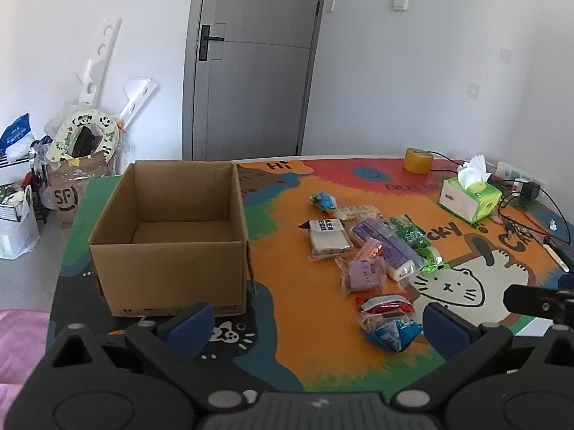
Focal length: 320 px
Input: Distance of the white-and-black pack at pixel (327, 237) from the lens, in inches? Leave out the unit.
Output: 18.0
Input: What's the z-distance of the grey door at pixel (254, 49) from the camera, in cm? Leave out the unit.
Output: 182.0
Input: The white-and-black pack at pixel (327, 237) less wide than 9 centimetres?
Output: yes
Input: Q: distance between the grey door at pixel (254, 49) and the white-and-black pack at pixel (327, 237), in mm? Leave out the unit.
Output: 1852
